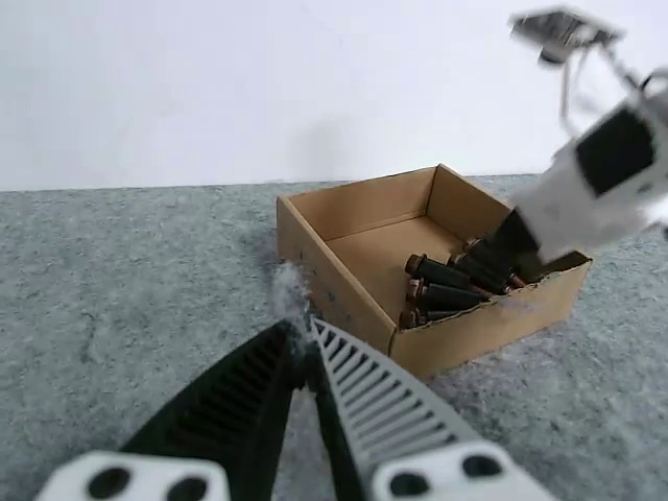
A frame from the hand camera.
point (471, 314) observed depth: 10 inches
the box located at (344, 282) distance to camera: 10 inches
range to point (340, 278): 11 inches
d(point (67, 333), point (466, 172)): 15 inches
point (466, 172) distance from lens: 20 inches
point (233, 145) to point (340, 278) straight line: 9 inches
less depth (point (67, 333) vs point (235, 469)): point (235, 469)
